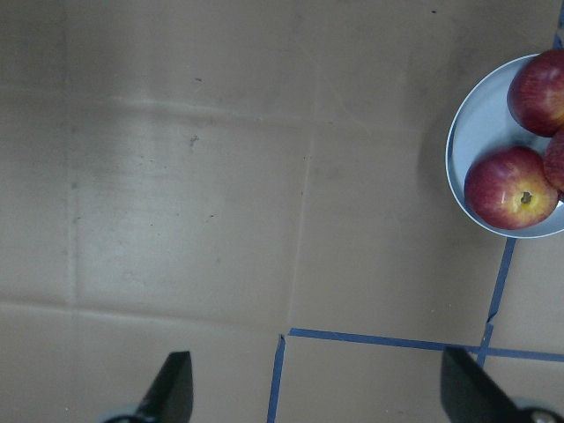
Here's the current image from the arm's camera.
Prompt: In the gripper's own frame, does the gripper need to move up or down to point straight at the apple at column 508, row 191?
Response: up

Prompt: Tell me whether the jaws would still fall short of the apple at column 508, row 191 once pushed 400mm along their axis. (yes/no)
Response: no

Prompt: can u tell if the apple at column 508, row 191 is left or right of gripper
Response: right

